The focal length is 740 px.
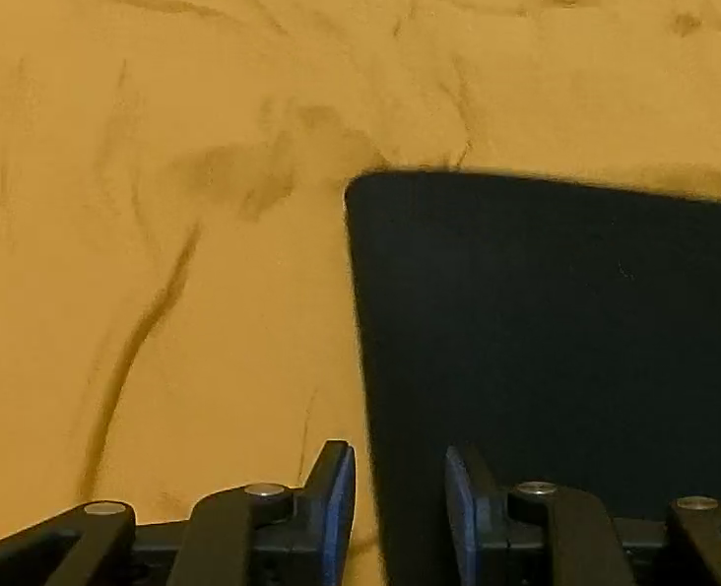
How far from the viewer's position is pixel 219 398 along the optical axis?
0.738 ft

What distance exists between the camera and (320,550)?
0.10 metres

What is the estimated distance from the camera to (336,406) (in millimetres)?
227

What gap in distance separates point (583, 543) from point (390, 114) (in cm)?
27.0

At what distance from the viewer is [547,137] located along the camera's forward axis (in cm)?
33.9

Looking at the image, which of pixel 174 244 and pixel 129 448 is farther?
pixel 174 244

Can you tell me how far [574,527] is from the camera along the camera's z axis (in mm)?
92

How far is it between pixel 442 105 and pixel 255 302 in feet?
0.49

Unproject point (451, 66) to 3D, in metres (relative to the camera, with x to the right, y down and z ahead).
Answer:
(0.047, -0.118, 0.367)

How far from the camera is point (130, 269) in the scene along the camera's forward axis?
249mm

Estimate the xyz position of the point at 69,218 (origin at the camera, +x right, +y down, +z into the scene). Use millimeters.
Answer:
(-110, -28, 260)

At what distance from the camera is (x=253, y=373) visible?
233 millimetres

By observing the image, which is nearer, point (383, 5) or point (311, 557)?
point (311, 557)

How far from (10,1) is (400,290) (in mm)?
290

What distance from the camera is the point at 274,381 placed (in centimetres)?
23.3

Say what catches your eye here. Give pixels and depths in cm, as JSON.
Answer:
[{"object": "wrinkled mustard-yellow bedspread", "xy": [105, 70], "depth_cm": 32.1}]

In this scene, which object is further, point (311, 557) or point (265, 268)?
point (265, 268)

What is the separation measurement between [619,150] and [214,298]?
0.694ft
